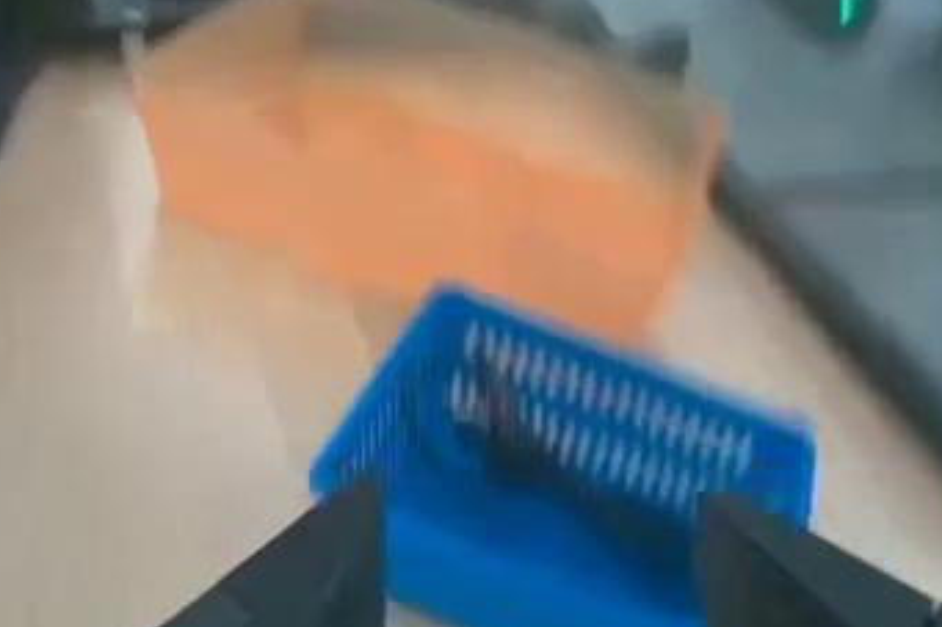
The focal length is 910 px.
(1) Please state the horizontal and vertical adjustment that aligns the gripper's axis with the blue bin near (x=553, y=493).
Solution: right by 1.7cm / down by 10.8cm
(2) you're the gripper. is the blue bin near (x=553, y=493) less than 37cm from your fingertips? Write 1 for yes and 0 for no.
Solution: 1
